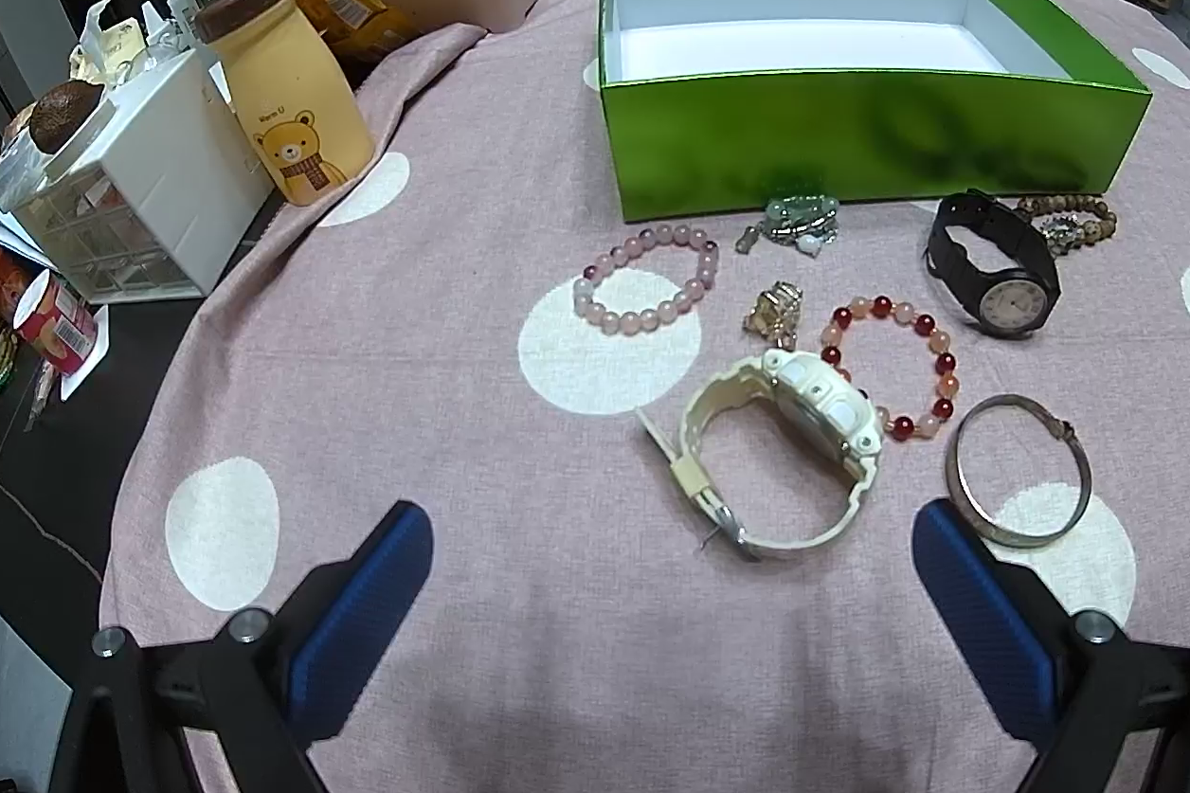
Prompt: Moving the green box located at 777,37 the greatest distance sideways to touch a side border, which border, left or right, would it touch? Answer in JSON.
Response: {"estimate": "left"}

Prompt: Switching this landscape shot to portrait by rotating it 90 degrees to the right, is the cream plastic watch below or above the black wristwatch? Answer in JSON.
Response: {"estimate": "above"}

Prompt: If you removed whichever of the yellow bear bottle located at 293,100 or the black wristwatch is further left in the image, which would remain? Answer in JSON.
Response: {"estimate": "the black wristwatch"}

Prompt: If I tell someone to run a cable straight from the camera to one object, which needs less cable, the yellow bear bottle located at 293,100 or the cream plastic watch? Answer in JSON.
Response: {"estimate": "the cream plastic watch"}

Prompt: If the yellow bear bottle located at 293,100 were pushed directly away from the centre of the photo, which way would it move in the image, left or right? Answer in JSON.
Response: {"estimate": "left"}

Prompt: If fog creeps into the image from the bottom edge, which of the black wristwatch or the yellow bear bottle located at 293,100 is swallowed first? Answer in JSON.
Response: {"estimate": "the black wristwatch"}

